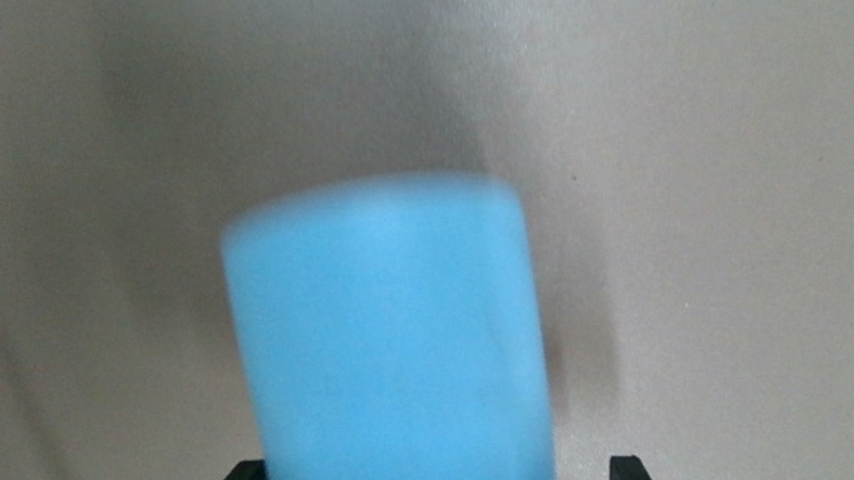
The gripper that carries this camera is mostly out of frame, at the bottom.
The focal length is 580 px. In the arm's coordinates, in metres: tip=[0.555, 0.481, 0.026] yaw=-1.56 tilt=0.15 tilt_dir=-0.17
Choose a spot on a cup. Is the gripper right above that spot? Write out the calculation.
Cup: at (381, 293)
Spot straight below the gripper: (441, 479)
Offset right in the image ~ -0.009 m
Offset up in the image ~ 0.054 m
Image right, in the arm's axes = (cos(yaw), sin(yaw)) = (cos(-1.56), sin(-1.56)) = (0.011, -1.000)
Image up, in the arm's axes = (-sin(yaw), cos(yaw)) = (1.000, 0.011)
Move = offset right * image right + offset up * image up = -0.009 * (0.011, -1.000) + 0.054 * (1.000, 0.011) = (0.054, 0.010) m
Target = tip + move = (0.555, 0.481) + (0.054, 0.010) = (0.609, 0.491) m
Length of the move = sqrt(0.054**2 + 0.010**2) = 0.055 m
Lined up (within 0.02 m)? 0.055 >= 0.02, so no
